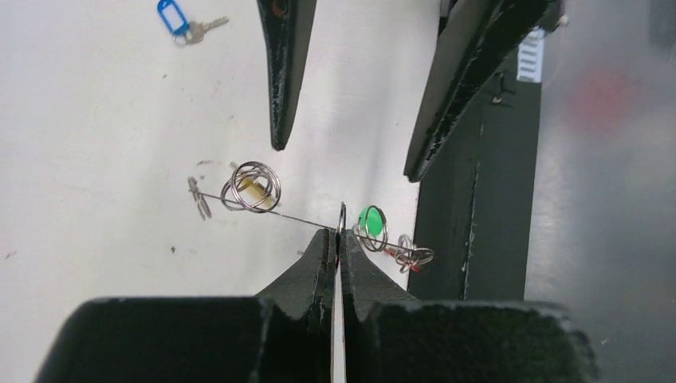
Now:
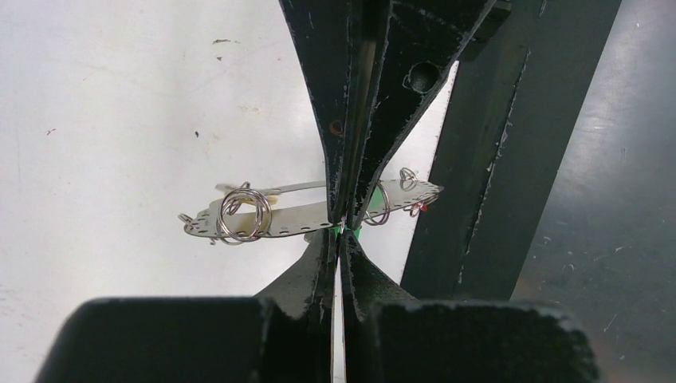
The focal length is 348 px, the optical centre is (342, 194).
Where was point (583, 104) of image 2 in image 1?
[532, 205]
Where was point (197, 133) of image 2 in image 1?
[172, 249]
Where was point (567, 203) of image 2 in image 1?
[543, 297]
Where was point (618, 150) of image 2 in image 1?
[573, 243]
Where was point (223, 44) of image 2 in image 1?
[207, 165]
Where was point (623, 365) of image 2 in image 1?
out of view
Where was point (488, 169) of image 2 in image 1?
[462, 269]
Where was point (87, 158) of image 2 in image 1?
[44, 282]
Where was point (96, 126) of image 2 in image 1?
[62, 246]
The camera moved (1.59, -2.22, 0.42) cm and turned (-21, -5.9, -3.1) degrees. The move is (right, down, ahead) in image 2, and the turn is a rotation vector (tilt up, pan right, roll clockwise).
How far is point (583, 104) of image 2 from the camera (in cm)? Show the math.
Match in image 1: (532, 205)
Lens distortion: small
Corrected for the turn = (532, 205) rotated by (21, 5.9, 3.1) degrees = (597, 82)
Shift in y = 82 − 104 = -22 px
Pixels from centre = 82 − 194 = -112 px
Depth = (focal length × move down − pixels from centre × move ahead) ÷ shift = (348 × (-2.22) − (-112) × 0.42) ÷ (-22) = (-772.56 − (-47.04)) ÷ (-22) = -725.52 ÷ (-22) = 33.0 cm
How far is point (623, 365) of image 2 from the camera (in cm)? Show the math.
Match in image 1: out of view, so can't triangulate
Estimated depth ≈ 40.7 cm
